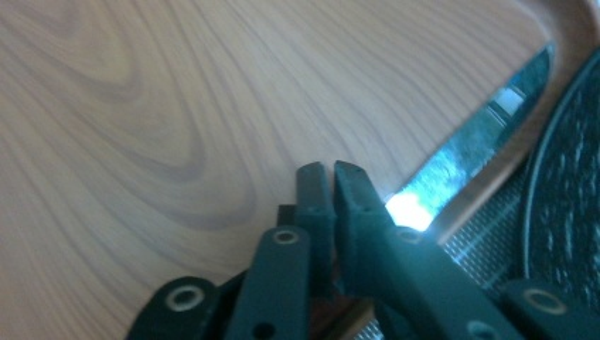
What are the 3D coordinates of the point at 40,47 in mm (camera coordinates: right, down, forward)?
(-118, -56, 139)

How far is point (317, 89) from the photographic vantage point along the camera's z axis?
0.122 meters

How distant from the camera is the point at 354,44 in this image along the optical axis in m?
0.124

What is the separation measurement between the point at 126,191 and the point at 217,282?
0.052m

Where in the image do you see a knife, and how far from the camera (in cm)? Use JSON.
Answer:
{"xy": [470, 145], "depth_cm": 11.2}

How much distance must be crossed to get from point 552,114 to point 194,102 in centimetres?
12.5

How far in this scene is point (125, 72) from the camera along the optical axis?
13.3 cm

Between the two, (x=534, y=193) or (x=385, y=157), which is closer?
(x=534, y=193)

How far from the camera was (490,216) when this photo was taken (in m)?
0.110

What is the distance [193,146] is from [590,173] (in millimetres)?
135

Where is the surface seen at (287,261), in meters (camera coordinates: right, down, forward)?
(-0.002, 0.018, 0.062)

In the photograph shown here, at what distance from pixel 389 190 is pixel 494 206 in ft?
0.123

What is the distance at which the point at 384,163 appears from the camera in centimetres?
11.5

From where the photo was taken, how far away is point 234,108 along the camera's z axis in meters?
0.125

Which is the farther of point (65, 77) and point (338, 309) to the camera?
point (65, 77)

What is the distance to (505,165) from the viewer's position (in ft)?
0.348

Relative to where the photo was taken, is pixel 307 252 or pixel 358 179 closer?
pixel 307 252

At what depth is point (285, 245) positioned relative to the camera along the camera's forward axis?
0.220 feet
